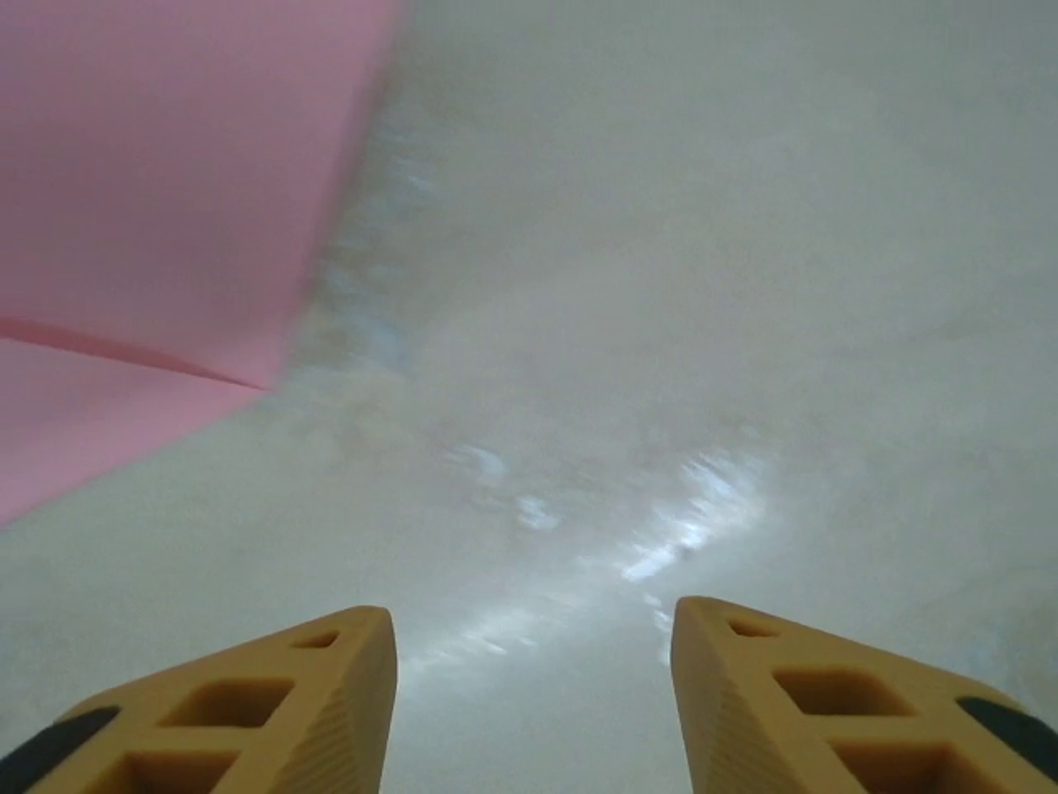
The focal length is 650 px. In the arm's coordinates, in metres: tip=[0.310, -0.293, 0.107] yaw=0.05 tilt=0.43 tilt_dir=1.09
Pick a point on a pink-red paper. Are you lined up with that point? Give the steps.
Pink-red paper: at (182, 136)
Where the gripper would land: (455, 487)
Error right in the picture ~ -0.068 m
Error up in the picture ~ 0.090 m
Picture right, in the arm's axes = (cos(yaw), sin(yaw)) = (cos(0.05), sin(0.05)) = (0.999, 0.050)
Picture up, in the arm's axes = (-sin(yaw), cos(yaw)) = (-0.050, 0.999)
Move = error right * picture right + error up * picture up = -0.068 * (0.999, 0.050) + 0.090 * (-0.050, 0.999) = (-0.072, 0.087) m
Target = tip + move = (0.310, -0.293) + (-0.072, 0.087) = (0.238, -0.206) m
Distance to move = sqrt((-0.072)**2 + 0.087**2) = 0.113 m
Lined up (within 0.02 m)? 0.113 >= 0.02, so no
